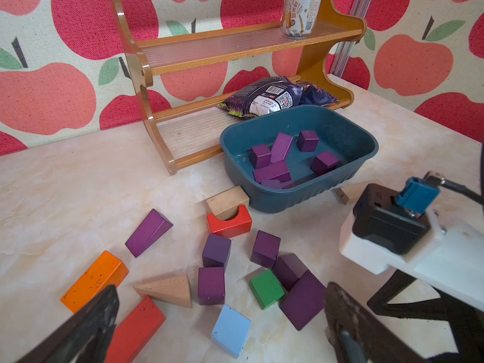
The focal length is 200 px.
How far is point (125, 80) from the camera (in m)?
0.472
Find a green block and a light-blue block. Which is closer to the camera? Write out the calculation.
Green block: pixel (265, 286), depth ~ 23.3 cm
Light-blue block: pixel (231, 328), depth ~ 19.4 cm
Comparison: 19.4 < 23.3
Closer: light-blue block
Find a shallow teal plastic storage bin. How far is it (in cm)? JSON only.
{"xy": [344, 139], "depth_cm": 37.6}
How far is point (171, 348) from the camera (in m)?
0.208
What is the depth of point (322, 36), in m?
0.407
